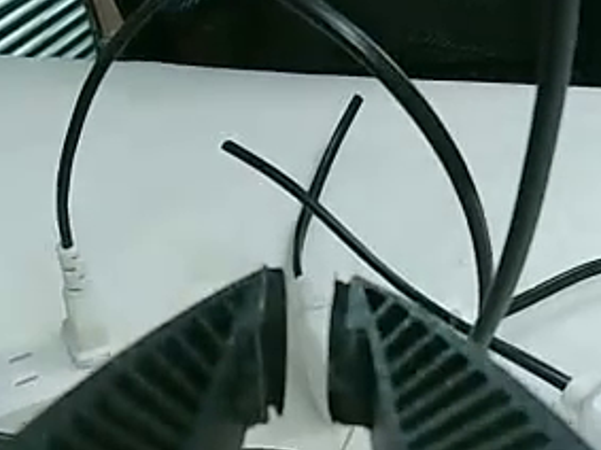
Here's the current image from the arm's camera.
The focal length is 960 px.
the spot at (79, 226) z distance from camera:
40 cm
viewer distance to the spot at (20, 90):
51 cm
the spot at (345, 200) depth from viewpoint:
39 cm
